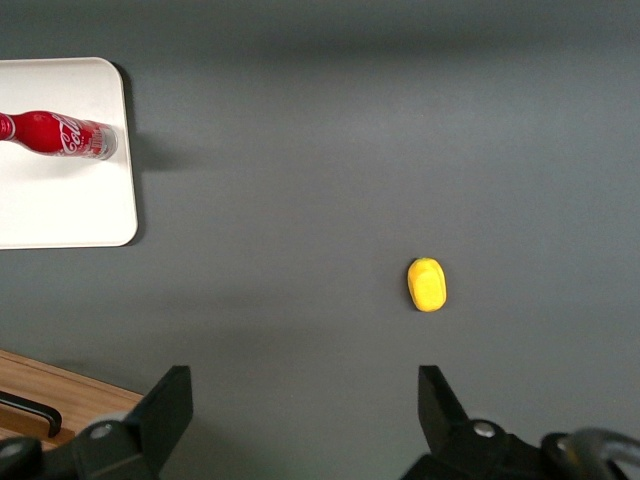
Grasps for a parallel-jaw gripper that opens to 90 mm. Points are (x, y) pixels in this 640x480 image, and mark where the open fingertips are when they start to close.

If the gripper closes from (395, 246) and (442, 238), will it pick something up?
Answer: No

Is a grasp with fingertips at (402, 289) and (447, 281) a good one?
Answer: Yes

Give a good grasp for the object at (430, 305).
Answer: [[400, 285], [447, 278]]

